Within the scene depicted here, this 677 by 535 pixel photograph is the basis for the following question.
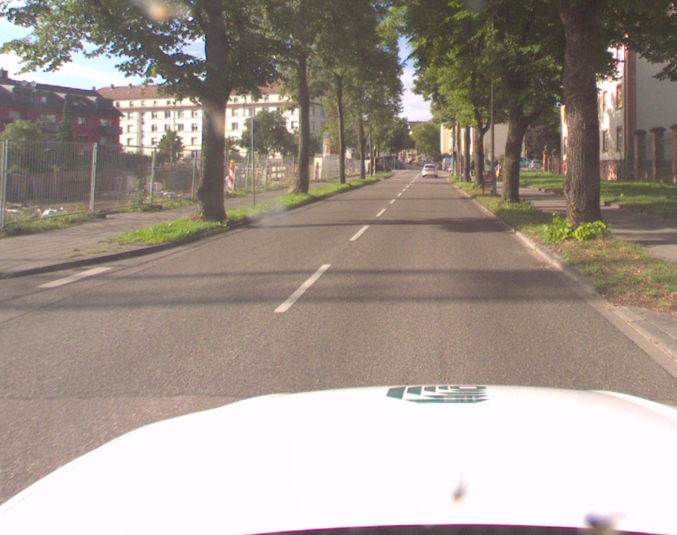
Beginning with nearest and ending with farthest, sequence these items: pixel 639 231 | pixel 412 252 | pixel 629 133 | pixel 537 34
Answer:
1. pixel 412 252
2. pixel 639 231
3. pixel 537 34
4. pixel 629 133

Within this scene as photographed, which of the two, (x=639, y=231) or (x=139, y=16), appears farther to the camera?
(x=139, y=16)

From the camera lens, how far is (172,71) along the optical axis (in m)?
14.6

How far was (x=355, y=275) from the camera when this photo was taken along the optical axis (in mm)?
8686

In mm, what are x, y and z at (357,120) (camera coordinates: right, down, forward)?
(1679, -12012, 49821)

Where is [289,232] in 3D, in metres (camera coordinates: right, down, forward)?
(-1.08, -0.88, 15.05)

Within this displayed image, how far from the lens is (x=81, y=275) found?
956 cm

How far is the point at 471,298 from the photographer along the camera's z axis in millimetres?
7148

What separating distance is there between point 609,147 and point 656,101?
6.53 meters

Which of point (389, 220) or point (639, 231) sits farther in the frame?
point (389, 220)

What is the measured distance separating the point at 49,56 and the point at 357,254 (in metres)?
11.5

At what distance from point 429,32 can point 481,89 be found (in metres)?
6.03

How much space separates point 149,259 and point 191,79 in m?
5.75

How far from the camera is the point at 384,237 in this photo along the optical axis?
12991 millimetres

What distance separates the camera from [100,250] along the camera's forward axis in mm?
11587

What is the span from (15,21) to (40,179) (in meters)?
64.1

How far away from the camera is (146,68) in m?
15.4

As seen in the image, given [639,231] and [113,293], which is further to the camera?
[639,231]

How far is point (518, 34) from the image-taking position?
19.0 m

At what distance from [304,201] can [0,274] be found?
55.7 feet

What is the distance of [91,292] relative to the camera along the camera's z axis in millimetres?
8314

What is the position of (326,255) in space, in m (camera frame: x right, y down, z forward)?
(-0.15, -0.22, 10.64)

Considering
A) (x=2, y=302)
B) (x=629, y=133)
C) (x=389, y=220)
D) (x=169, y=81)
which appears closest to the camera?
(x=2, y=302)
